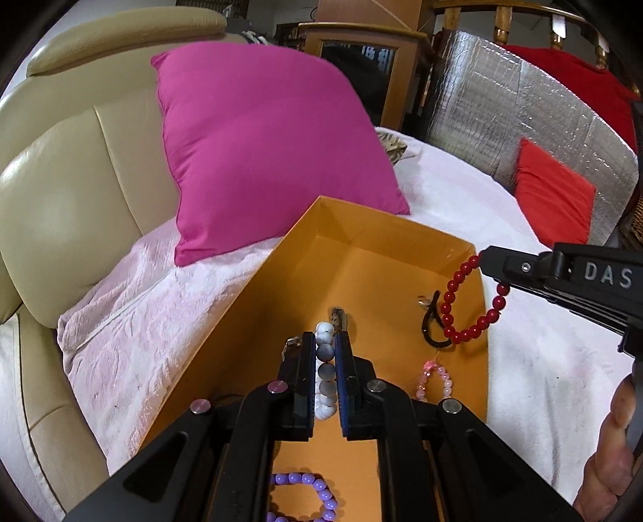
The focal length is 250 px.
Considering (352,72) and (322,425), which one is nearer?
(322,425)

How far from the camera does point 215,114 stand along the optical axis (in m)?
0.220

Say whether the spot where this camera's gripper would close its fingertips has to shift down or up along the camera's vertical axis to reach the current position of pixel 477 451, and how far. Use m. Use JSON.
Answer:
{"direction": "down", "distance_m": 0.018}

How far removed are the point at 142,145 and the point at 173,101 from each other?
7.9 centimetres

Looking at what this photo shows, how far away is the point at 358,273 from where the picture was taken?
0.280 metres

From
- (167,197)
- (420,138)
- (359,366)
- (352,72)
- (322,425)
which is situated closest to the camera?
(359,366)

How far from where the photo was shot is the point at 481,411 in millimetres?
124

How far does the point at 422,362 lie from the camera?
0.679 ft

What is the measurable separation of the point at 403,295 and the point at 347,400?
0.208 metres

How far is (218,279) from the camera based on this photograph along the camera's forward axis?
10.34 inches

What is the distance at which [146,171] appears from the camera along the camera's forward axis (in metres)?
0.252

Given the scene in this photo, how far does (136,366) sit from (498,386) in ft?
1.212

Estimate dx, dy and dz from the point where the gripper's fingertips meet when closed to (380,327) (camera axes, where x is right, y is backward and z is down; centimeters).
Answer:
(5.8, -10.0, 1.6)

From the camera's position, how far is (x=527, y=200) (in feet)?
1.875

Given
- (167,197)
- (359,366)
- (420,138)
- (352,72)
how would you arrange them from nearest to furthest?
1. (359,366)
2. (167,197)
3. (352,72)
4. (420,138)

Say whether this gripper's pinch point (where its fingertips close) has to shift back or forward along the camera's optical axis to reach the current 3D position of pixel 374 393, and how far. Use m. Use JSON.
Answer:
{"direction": "back", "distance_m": 0.055}

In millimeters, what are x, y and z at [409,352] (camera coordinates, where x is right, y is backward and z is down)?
(83, -213, 72)

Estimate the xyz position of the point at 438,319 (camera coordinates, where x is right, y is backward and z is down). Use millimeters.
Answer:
(126, -240, 47)

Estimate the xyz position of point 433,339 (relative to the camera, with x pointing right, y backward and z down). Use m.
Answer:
(0.113, -0.225, 0.064)

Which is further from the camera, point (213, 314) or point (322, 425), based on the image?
point (213, 314)

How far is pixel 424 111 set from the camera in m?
0.758

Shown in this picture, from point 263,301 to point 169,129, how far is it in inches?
9.49

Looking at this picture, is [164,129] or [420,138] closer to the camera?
[164,129]

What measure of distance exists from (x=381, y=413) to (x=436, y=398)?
0.153 metres

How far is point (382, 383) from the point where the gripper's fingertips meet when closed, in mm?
55

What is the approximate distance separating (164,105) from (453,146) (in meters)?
0.979

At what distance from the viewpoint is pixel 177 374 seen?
170mm
